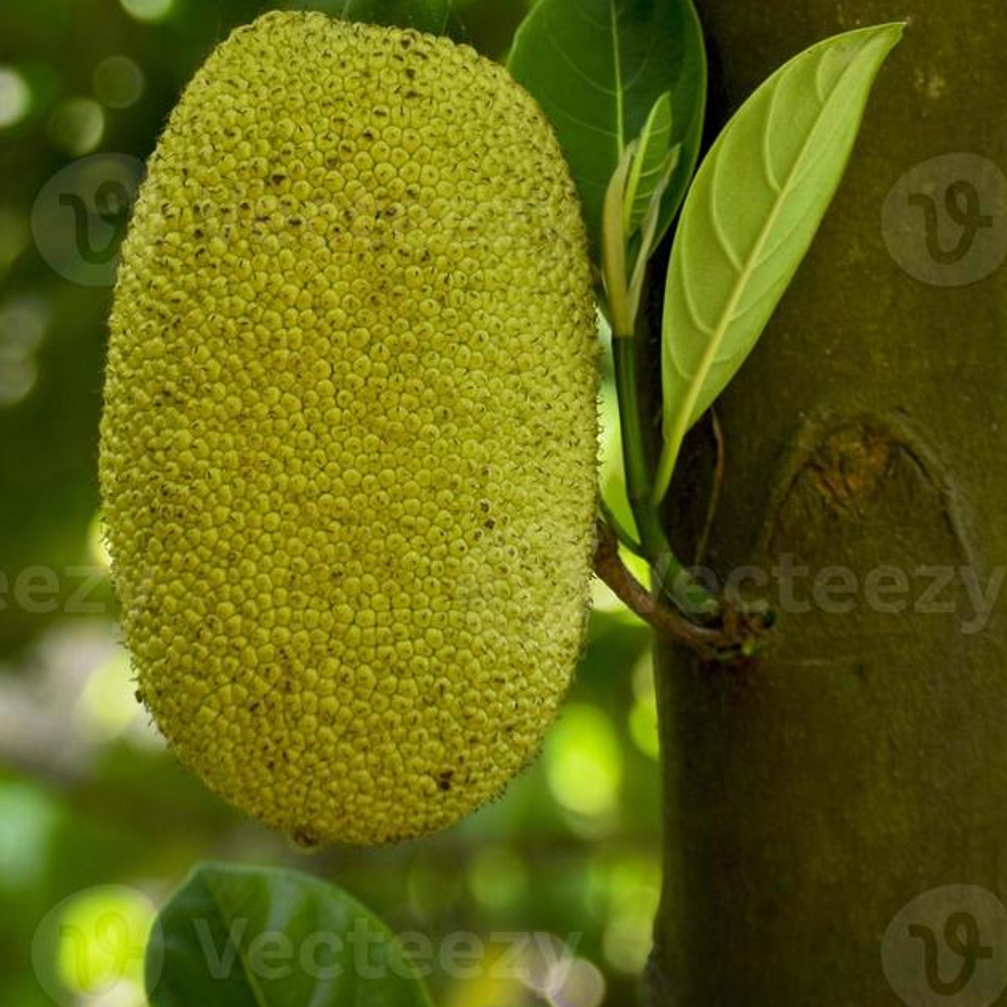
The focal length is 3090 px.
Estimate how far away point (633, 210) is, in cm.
96.8
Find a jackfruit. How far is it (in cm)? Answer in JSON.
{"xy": [355, 430], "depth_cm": 90.5}
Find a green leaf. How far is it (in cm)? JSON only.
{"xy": [760, 216], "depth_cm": 93.5}
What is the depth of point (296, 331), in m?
0.90
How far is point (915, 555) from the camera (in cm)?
98.3
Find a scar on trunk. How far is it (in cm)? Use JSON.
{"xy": [867, 477], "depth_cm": 98.0}
